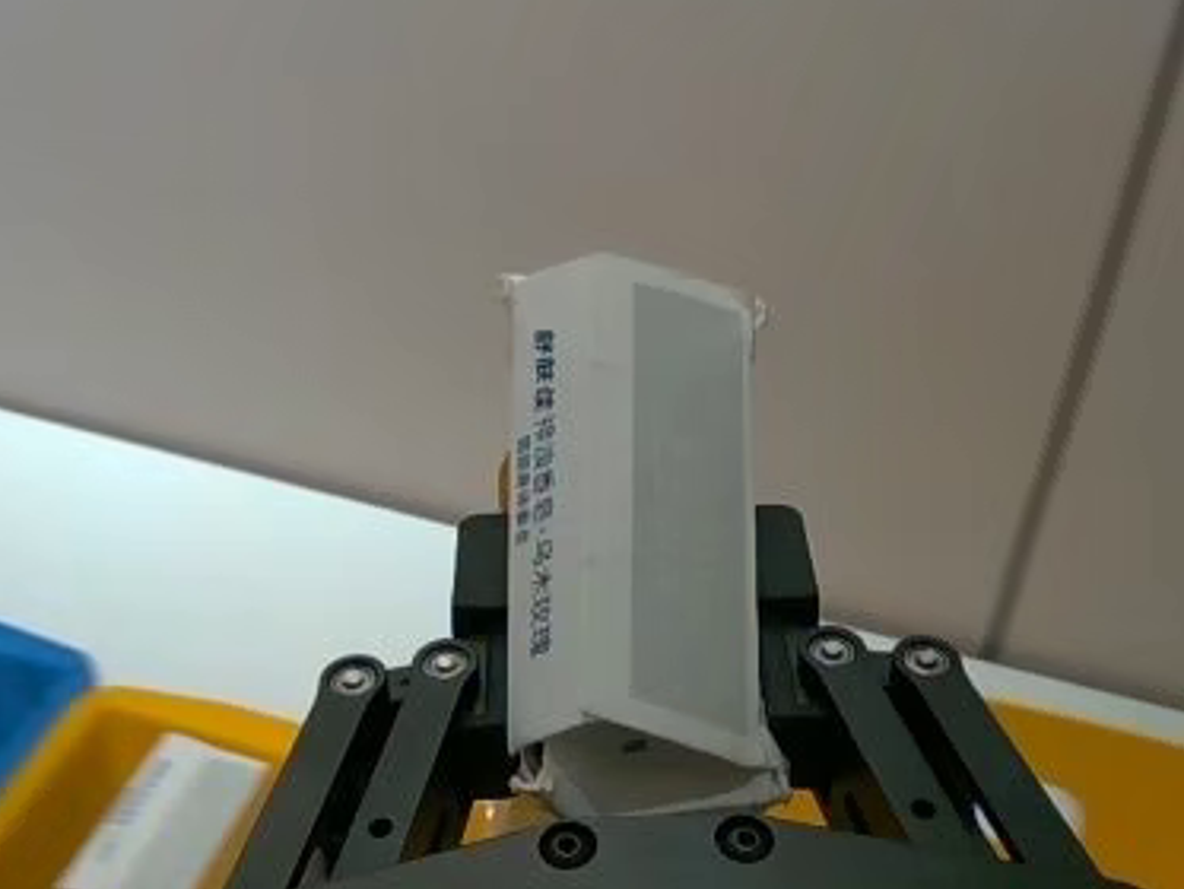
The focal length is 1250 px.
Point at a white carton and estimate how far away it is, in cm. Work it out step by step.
Location: (636, 528)
Opposite edges: (510, 540), (754, 526)
Span in pixels = √((754 - 510)² + (540 - 526)²) = 244 px
Actual span ≈ 3.0 cm
Depth = focal length × actual span / span in pixels = 1250 × 3.0 / 244 = 15.4 cm
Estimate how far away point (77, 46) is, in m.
0.561
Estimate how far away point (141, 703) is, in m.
0.439
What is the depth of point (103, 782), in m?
0.440
